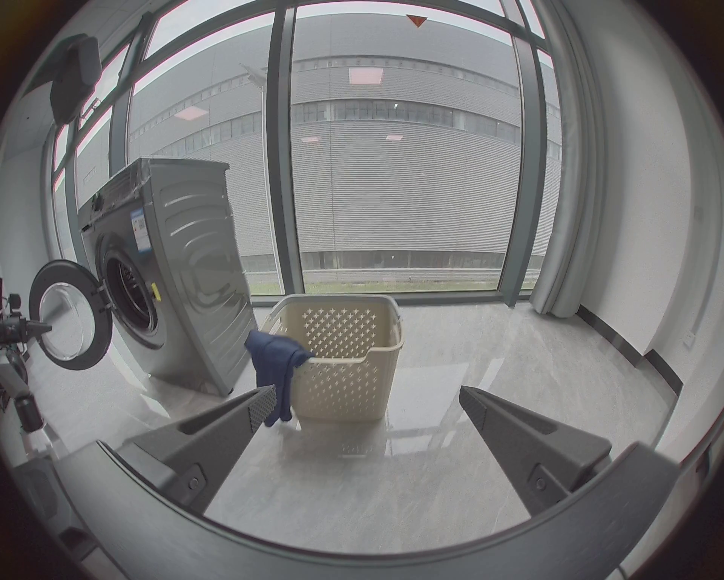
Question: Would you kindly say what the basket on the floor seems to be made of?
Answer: The basket seems to be made of plastic.

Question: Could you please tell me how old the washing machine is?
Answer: I'm sorry, but the washing machine's age can't be told from this photo.

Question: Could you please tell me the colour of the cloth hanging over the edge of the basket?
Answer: The cloth is dark blue.

Question: Estimate the distance from the camera to pixel (350, 215).
Answer: 1088 mm

Question: Estimate depth: the laundry basket at (343, 373).
Answer: 451 mm

Question: I'd like the distance from the camera to pixel (430, 204).
Answer: 1067 mm

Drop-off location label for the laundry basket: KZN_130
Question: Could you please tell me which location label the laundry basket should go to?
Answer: It should go to KZN_130.

